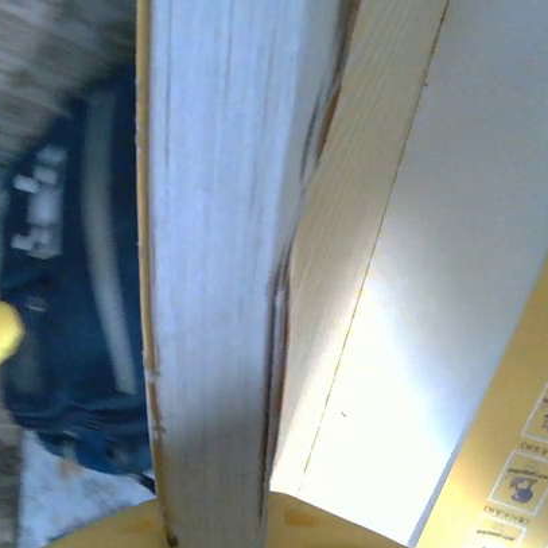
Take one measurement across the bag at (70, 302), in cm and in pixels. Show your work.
True span ≈ 30.7 cm
Edge pixels: (62, 118), (77, 461)
Span in the image = sqrt((77 - 62)^2 + (461 - 118)^2) = 343 px
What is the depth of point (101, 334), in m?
0.376
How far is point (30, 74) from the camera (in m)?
0.650
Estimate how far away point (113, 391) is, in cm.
37.2
